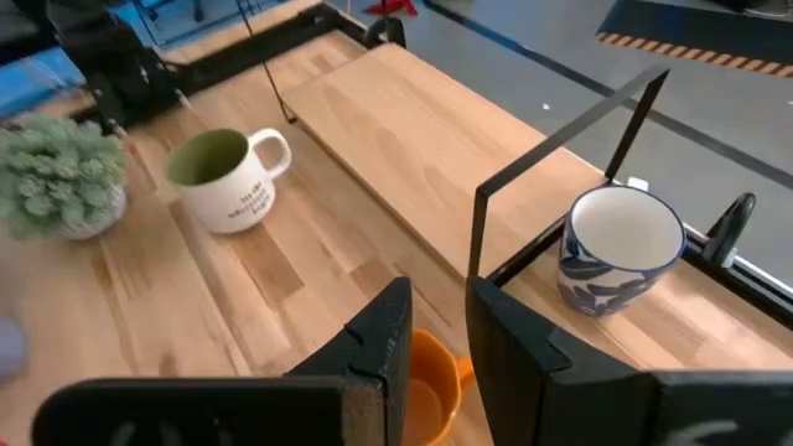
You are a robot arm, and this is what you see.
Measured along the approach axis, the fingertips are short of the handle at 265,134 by 0.391m.
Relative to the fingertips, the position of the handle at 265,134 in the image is higher.
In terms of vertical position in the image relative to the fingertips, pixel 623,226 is further up.
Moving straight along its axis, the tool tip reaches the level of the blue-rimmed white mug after 0.196m.
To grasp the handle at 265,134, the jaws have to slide left.
